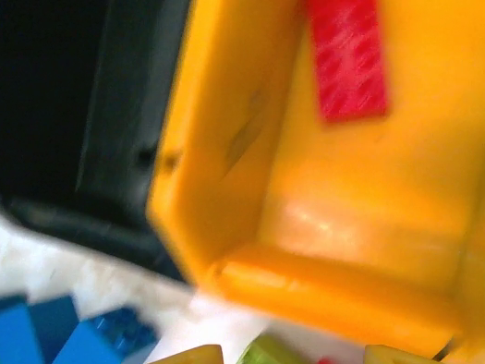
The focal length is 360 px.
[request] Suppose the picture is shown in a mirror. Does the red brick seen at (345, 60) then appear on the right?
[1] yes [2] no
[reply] 2
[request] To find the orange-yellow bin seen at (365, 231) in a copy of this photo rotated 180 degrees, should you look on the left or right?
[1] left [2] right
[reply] 1
